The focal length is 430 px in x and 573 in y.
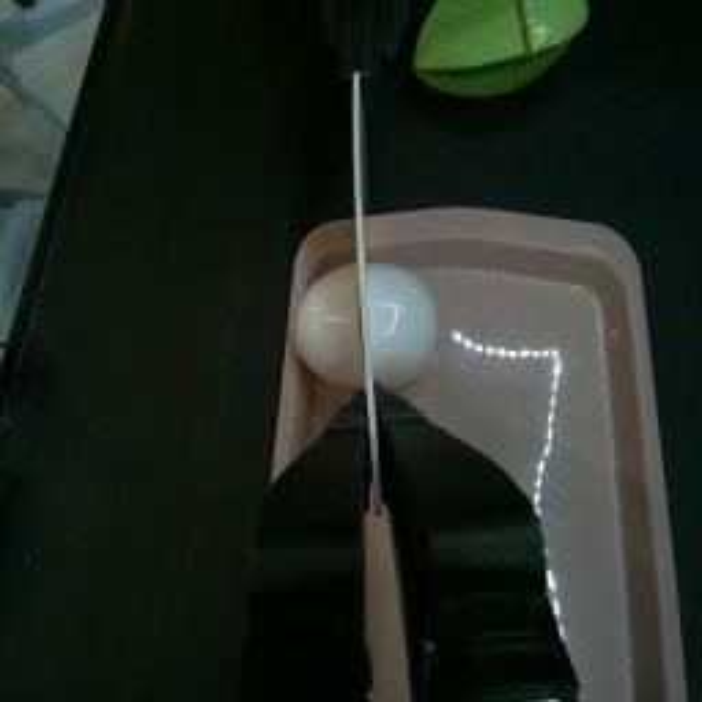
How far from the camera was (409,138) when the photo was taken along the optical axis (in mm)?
210

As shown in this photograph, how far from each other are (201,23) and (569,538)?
29.6cm

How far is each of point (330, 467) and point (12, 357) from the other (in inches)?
8.70

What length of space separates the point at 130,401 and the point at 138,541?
5.1cm

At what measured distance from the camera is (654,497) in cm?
14.7

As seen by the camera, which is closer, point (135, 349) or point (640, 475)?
point (640, 475)

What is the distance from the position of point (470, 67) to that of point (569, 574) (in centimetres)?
15.5

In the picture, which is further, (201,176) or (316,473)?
(201,176)

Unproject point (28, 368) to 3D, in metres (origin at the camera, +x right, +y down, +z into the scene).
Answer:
(-0.169, 0.008, 0.222)

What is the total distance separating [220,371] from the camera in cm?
20.9

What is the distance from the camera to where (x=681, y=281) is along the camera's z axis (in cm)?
17.5

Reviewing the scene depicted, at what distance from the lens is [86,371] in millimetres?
218

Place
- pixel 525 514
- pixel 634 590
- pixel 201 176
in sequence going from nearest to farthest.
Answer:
pixel 525 514, pixel 634 590, pixel 201 176

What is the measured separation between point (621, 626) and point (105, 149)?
0.309 meters

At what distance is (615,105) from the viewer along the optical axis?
0.200 metres

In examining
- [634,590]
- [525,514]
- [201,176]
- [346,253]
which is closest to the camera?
[525,514]

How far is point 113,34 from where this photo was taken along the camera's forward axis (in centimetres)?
28.0

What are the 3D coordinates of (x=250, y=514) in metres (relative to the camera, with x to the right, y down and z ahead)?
(-0.045, 0.054, 0.189)

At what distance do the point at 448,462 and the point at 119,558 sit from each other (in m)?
0.168

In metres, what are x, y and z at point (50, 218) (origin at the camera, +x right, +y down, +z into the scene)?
(-0.175, -0.057, 0.247)

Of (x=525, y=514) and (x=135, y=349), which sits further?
(x=135, y=349)

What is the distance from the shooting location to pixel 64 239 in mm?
241

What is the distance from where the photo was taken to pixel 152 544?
19.2 centimetres
